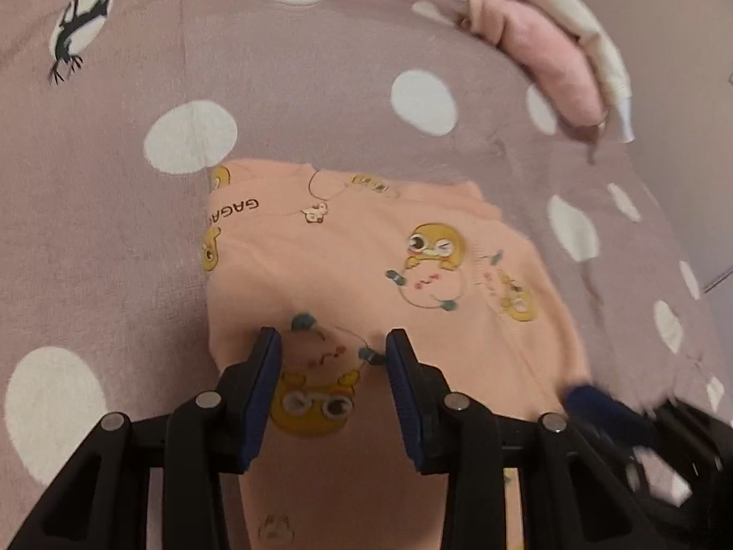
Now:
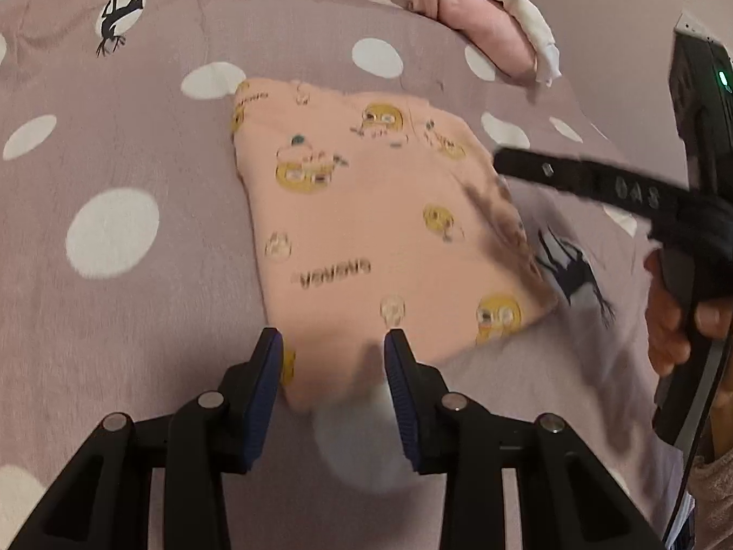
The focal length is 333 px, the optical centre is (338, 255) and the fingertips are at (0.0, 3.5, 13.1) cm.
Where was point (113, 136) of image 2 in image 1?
[49, 231]
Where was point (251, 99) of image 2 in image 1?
[232, 209]
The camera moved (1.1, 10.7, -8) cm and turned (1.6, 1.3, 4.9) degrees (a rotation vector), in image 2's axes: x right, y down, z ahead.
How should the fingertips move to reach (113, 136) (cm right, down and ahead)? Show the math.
Same point in image 1: (49, 231)
Lens distortion: too large to triangulate
Depth ≈ 21.9 cm
Right of the camera ≈ -18.9 cm
Down from the camera ≈ -10.0 cm
Offset = (right, down, depth) − fingertips = (-18.9, -10.0, 21.9) − (0.0, 3.5, 13.1) = (-18.9, -13.5, 8.8) cm
Is that point where the fingertips would close? no
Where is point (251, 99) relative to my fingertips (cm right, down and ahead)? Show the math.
Same point in image 1: (232, 209)
Lens distortion: too large to triangulate
Depth ≈ 23.0 cm
Right of the camera ≈ -6.7 cm
Down from the camera ≈ -12.0 cm
Offset = (right, down, depth) − fingertips = (-6.7, -12.0, 23.0) − (0.0, 3.5, 13.1) = (-6.7, -15.5, 9.9) cm
Is that point where the fingertips would close? no
